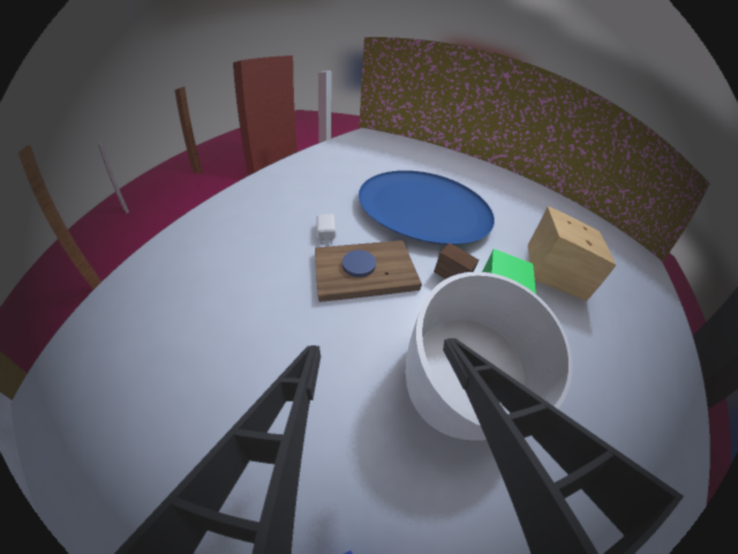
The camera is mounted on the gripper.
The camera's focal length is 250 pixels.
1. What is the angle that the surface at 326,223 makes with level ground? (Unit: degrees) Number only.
2
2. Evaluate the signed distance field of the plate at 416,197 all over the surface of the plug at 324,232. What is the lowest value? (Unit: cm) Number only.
4.5
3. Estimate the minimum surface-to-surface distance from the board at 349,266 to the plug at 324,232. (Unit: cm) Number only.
0.8
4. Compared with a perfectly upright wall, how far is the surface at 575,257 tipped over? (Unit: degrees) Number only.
0
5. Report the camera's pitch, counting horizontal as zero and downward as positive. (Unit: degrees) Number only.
47
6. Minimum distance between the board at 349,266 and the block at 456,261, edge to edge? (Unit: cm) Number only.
2.5
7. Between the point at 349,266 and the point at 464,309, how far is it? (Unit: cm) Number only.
13.0
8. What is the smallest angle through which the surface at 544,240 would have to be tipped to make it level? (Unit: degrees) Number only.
90
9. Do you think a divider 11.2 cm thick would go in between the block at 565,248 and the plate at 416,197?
nope
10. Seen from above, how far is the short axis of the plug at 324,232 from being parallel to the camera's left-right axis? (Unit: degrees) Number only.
13
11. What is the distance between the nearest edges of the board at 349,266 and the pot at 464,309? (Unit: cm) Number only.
4.6
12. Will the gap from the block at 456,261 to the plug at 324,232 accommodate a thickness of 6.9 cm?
yep
